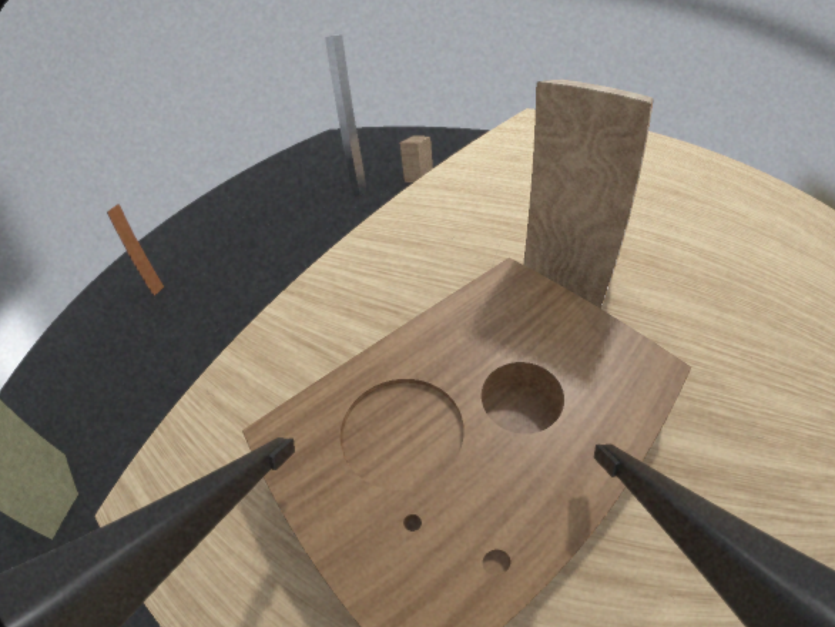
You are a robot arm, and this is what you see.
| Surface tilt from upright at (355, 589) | 90 degrees |
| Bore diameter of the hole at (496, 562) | 1cm |
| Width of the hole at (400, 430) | 5cm |
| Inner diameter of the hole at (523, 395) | 4cm |
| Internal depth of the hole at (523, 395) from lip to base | 2cm |
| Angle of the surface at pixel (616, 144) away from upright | 0 degrees |
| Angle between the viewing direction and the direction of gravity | 46 degrees |
